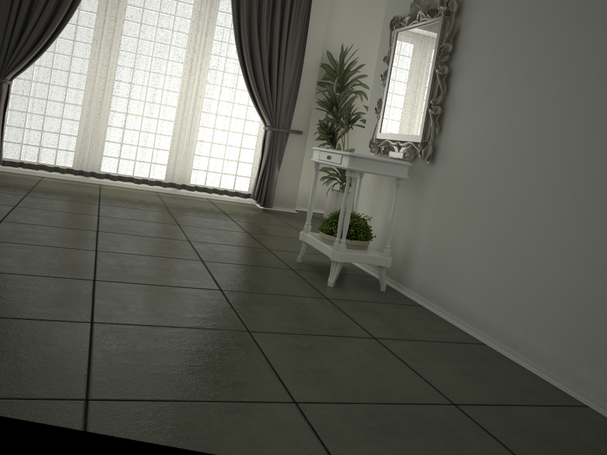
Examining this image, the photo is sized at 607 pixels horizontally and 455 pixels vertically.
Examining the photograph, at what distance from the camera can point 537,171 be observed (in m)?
2.65

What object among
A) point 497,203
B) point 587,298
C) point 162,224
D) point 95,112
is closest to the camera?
point 587,298

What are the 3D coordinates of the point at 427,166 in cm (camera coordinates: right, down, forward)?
(76, -37, 352)

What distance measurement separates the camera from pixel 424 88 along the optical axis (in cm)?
352

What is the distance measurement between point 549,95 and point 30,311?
2389 mm

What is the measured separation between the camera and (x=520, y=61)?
111 inches

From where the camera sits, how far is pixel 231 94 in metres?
6.29

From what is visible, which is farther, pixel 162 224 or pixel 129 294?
pixel 162 224

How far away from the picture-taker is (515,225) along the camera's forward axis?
109 inches

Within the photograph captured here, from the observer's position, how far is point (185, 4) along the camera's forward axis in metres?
6.00

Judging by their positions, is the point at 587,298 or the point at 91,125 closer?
the point at 587,298

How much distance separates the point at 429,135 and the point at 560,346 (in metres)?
1.47

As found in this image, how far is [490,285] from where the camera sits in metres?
2.89

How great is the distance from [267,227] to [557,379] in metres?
3.28

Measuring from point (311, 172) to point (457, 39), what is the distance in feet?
13.0

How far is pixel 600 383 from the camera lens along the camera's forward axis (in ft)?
7.40

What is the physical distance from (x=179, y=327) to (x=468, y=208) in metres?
1.66

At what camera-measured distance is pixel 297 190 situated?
6868 millimetres

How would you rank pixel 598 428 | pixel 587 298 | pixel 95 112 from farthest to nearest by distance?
1. pixel 95 112
2. pixel 587 298
3. pixel 598 428

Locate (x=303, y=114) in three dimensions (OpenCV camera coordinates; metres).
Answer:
(0.00, -1.34, 6.71)

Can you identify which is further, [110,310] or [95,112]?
[95,112]

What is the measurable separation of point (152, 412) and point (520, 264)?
181cm

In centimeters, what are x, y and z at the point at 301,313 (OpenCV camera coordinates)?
(-1, 41, 281)
